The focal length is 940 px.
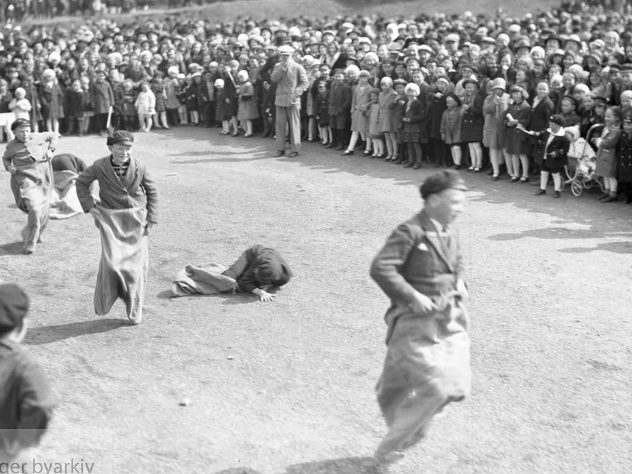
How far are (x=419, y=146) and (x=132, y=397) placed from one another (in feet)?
32.7

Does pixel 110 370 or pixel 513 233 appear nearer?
pixel 110 370

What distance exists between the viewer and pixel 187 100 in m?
21.3

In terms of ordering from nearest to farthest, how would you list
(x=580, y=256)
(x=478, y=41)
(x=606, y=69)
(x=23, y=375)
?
(x=23, y=375), (x=580, y=256), (x=606, y=69), (x=478, y=41)

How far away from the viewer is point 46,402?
4239 mm

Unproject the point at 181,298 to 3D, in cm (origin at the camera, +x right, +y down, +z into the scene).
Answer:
(-140, 64, 972)

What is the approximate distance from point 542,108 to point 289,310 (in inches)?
269

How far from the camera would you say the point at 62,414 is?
22.6ft

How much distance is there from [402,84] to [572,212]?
4.59m

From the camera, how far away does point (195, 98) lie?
69.5ft

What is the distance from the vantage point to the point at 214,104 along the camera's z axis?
68.7ft

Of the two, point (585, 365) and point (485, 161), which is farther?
point (485, 161)

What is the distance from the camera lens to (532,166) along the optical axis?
49.4 feet

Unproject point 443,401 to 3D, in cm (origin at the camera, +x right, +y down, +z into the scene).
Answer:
(77, 99, 569)

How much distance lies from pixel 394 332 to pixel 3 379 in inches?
99.2

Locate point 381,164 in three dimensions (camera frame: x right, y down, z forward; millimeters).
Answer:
(1152, -1277, 16551)

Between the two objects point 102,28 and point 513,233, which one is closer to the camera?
point 513,233

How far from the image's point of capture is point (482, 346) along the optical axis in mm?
8190

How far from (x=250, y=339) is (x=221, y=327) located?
1.50ft

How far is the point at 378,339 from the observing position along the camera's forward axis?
840cm

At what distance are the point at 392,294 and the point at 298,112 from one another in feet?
39.5

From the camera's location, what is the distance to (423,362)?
568 centimetres

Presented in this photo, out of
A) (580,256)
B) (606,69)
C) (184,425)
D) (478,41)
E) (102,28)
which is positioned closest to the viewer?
(184,425)
